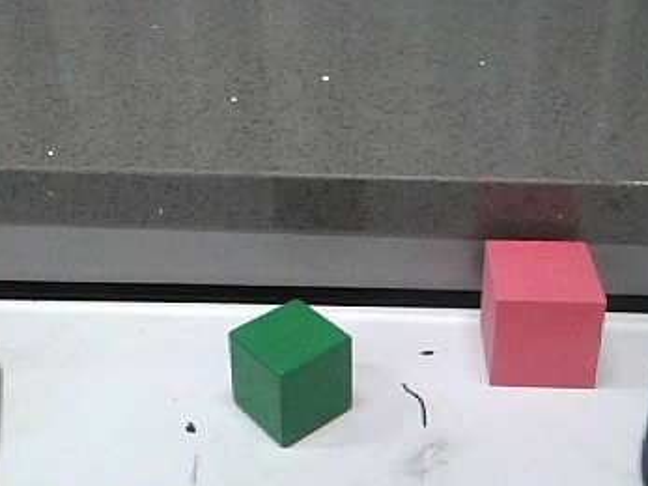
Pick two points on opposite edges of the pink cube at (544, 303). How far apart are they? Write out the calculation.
Physical span: about 8.1 cm
Opposite edges: (544, 242), (544, 385)
Span in the image = 385 - 242 = 143 px
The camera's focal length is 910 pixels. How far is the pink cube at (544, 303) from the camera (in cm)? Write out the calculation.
Distance from the camera = focal length * physical span / span in the image = 910 * 8.1 / 143 = 51.5 cm
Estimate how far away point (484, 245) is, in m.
0.56
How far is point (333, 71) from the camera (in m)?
0.69
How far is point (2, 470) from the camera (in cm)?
46.8
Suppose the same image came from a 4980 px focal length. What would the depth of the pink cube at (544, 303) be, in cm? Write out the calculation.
Distance from the camera = focal length * physical span / span in the image = 4980 * 8.1 / 143 = 282.1 cm
